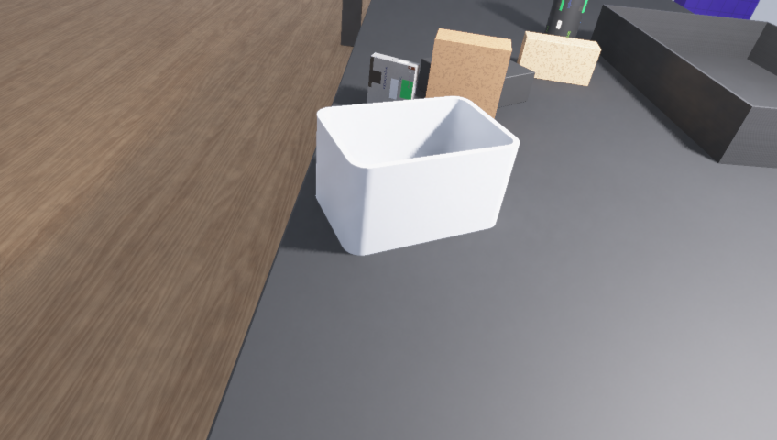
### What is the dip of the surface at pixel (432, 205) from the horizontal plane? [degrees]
90

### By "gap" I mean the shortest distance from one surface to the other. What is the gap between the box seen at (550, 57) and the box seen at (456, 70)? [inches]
7

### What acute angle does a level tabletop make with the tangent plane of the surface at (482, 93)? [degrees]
90

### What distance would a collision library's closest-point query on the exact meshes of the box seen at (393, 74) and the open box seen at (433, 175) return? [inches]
4

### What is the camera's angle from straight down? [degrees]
53

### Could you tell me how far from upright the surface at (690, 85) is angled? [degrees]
0

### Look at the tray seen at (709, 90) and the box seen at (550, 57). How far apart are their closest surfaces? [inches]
3

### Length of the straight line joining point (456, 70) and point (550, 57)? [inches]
10

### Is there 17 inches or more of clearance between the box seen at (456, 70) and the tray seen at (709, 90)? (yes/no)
No.

